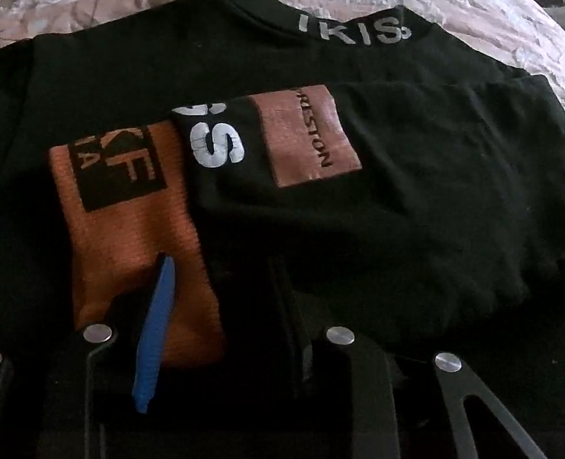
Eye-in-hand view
How far are the spot at (510, 129) and the spot at (388, 162) from each other? Give it in m. Return JSON. -> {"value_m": 0.118}
is the camera less than 0.1 m away from the spot at (114, 7)
Return JSON. -> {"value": false}
If I'm looking through this camera, how far away is the spot at (368, 218)? Give it in m. Return JSON. -> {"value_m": 0.144}
